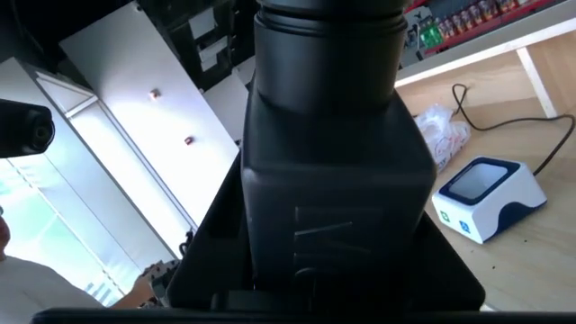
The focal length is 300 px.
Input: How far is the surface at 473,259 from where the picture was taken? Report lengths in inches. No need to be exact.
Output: Somewhere near 16in.
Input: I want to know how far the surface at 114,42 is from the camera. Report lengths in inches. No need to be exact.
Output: Looks like 130in.
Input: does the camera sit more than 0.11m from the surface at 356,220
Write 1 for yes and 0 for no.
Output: 0
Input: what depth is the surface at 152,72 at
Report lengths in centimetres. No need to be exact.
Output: Around 341cm.
